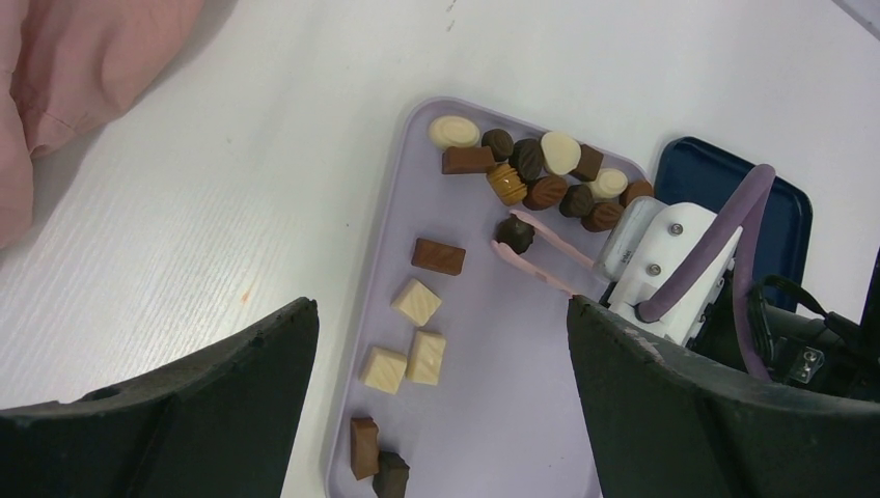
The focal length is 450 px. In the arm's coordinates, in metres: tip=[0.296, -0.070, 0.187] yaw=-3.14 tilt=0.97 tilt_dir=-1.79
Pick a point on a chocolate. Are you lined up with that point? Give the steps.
Chocolate: at (438, 256)
Where the gripper would land if lowered vertically: (367, 291)
Error right in the picture ≈ 0.048 m
Error up in the picture ≈ 0.024 m
Picture right, in the arm's axes = (cos(yaw), sin(yaw)) = (cos(-3.14), sin(-3.14)) = (-1.000, -0.002)
Picture up, in the arm's axes = (-sin(yaw), cos(yaw)) = (0.002, -1.000)
Move = error right * picture right + error up * picture up = 0.048 * (-1.000, -0.002) + 0.024 * (0.002, -1.000) = (-0.048, -0.024) m
Target = tip + move = (0.296, -0.070) + (-0.048, -0.024) = (0.248, -0.094) m
Length of the move = sqrt((-0.048)^2 + (-0.024)^2) = 0.054 m
Lined up (within 0.02 m)? 0.054 >= 0.02, so no
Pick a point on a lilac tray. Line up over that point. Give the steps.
Lilac tray: at (487, 431)
Where the gripper would land if lowered vertically: (367, 291)
Error right in the picture ≈ 0.091 m
Error up in the picture ≈ -0.107 m
Picture right, in the arm's axes = (cos(yaw), sin(yaw)) = (cos(-3.14), sin(-3.14)) = (-1.000, -0.002)
Picture up, in the arm's axes = (-sin(yaw), cos(yaw)) = (0.002, -1.000)
Move = error right * picture right + error up * picture up = 0.091 * (-1.000, -0.002) + (-0.107) * (0.002, -1.000) = (-0.091, 0.107) m
Target = tip + move = (0.296, -0.070) + (-0.091, 0.107) = (0.205, 0.037) m
Length of the move = sqrt((-0.091)^2 + 0.107^2) = 0.140 m
Lined up already (within 0.02 m)? 0.140 >= 0.02, so no
